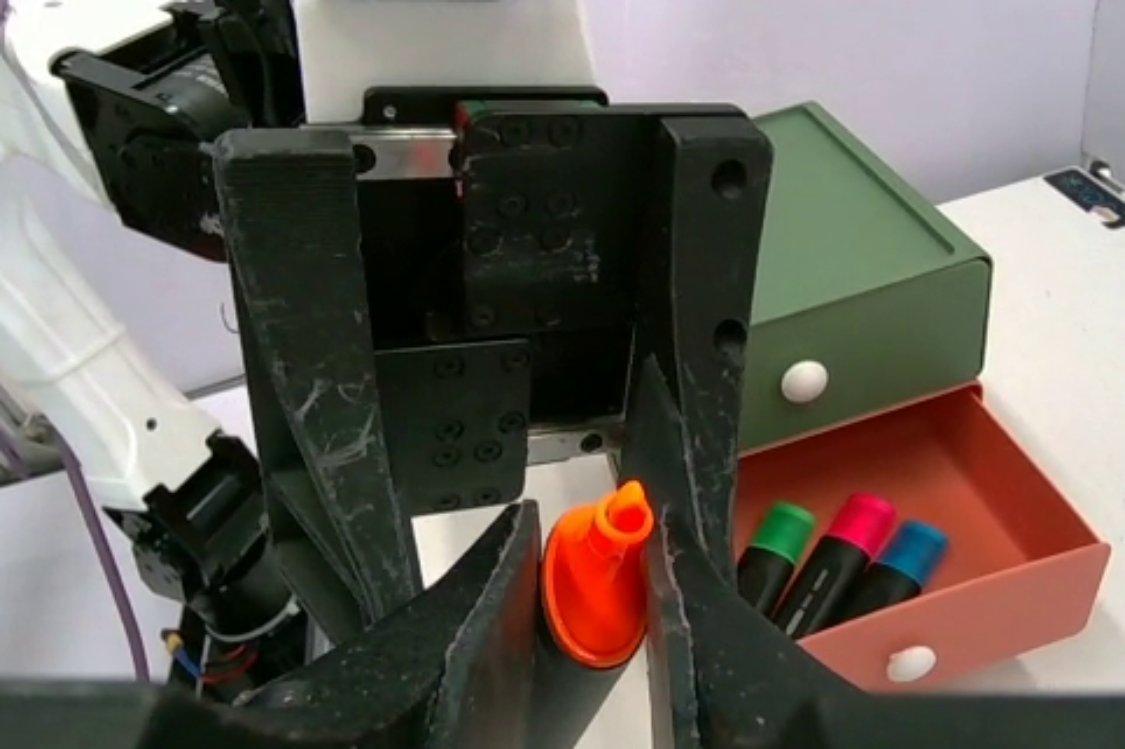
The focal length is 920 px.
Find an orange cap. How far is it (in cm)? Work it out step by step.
Pixel: (591, 568)
Opposite edges: (589, 665), (601, 500)
Apparent size = √((601 - 589)² + (665 - 500)²) = 165 px
Physical size ≈ 2.4 cm
Distance = focal length × physical size / apparent size = 920 × 2.4 / 165 = 13.4 cm
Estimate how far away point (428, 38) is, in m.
0.17
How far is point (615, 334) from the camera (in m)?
0.21
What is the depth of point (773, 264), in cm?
42.9
